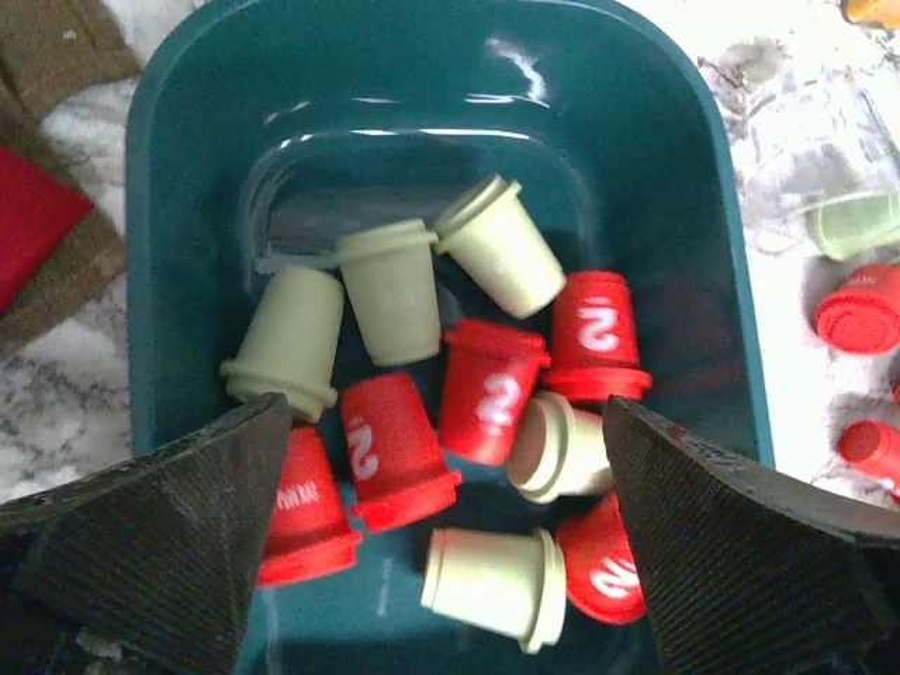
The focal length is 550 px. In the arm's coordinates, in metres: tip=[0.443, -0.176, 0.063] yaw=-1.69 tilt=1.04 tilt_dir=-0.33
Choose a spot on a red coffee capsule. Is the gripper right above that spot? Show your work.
Red coffee capsule: at (595, 369)
Spot straight below the gripper: (400, 406)
Offset right in the image ≈ 0.067 m
Offset up in the image ≈ 0.012 m
Image right, in the arm's axes = (cos(yaw), sin(yaw)) = (cos(-1.69), sin(-1.69)) = (-0.119, -0.993)
Image up, in the arm's axes = (-sin(yaw), cos(yaw)) = (0.993, -0.119)
Move = offset right × image right + offset up × image up = 0.067 × (-0.119, -0.993) + 0.012 × (0.993, -0.119) = (0.004, -0.068) m
Goal = tip + move = (0.443, -0.176) + (0.004, -0.068) = (0.447, -0.244) m
Distance to move = √(0.004² + (-0.068)²) = 0.068 m
Lined up (within 0.02 m)? 0.068 ≥ 0.02, so no
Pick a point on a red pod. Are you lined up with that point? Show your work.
Red pod: at (404, 484)
Spot straight below the gripper: (400, 406)
Offset right in the image ≈ -0.001 m
Offset up in the image ≈ -0.023 m
Image right, in the arm's axes = (cos(yaw), sin(yaw)) = (cos(-1.69), sin(-1.69)) = (-0.119, -0.993)
Image up, in the arm's axes = (-sin(yaw), cos(yaw)) = (0.993, -0.119)
Move = offset right × image right + offset up × image up = -0.001 × (-0.119, -0.993) + (-0.023) × (0.993, -0.119) = (-0.023, 0.004) m
Goal = tip + move = (0.443, -0.176) + (-0.023, 0.004) = (0.420, -0.172) m
Distance to move = √((-0.023)² + 0.004²) = 0.023 m
Lined up (within 0.02 m)? 0.023 ≥ 0.02, so no
